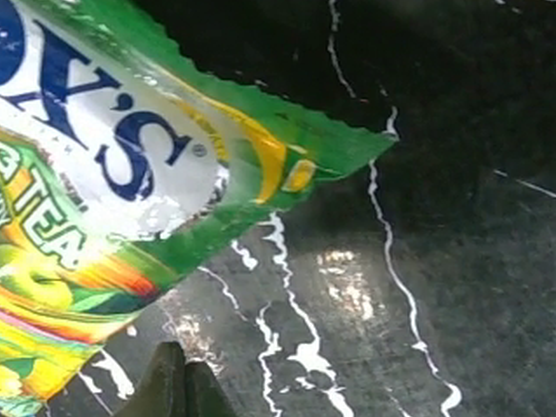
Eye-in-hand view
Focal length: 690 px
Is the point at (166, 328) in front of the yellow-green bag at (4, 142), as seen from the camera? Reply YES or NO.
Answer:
NO
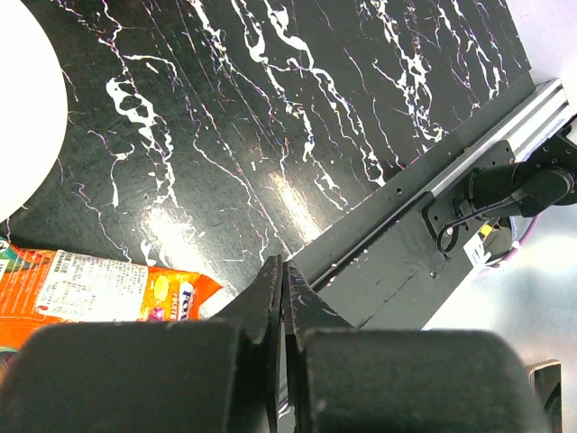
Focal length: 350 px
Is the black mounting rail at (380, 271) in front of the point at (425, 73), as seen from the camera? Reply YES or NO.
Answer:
YES
